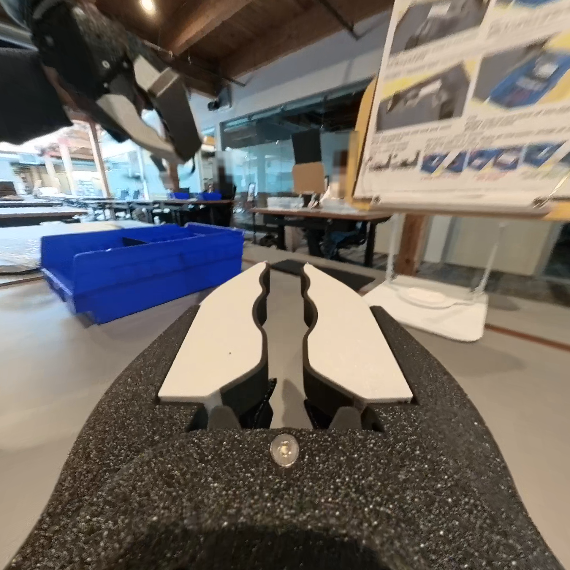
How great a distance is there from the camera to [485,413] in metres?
0.204

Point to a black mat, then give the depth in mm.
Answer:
(354, 277), 538 mm

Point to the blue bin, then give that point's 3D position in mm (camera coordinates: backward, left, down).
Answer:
(139, 268), at (-350, 213, -24)

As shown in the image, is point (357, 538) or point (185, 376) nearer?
point (357, 538)

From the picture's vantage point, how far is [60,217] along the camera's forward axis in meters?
2.272

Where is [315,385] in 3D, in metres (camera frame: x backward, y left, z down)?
(-0.070, -0.009, 0.029)

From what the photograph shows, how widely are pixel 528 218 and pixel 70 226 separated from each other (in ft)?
5.910

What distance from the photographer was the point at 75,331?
1.044 ft

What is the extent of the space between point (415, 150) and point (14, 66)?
500mm

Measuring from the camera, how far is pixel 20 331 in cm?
31.7

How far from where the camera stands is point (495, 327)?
13.31 inches

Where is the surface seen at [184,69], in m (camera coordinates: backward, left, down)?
(-4.542, 1.903, -4.090)

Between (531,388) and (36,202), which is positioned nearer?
(531,388)

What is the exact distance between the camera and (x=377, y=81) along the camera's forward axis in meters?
0.409

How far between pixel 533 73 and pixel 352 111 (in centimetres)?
432.3

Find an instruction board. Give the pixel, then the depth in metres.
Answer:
(462, 108), 0.338 metres

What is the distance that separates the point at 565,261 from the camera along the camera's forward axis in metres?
2.838

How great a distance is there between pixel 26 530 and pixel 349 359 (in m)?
0.203

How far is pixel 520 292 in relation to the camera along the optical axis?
2.351 meters

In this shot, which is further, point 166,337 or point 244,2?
point 244,2
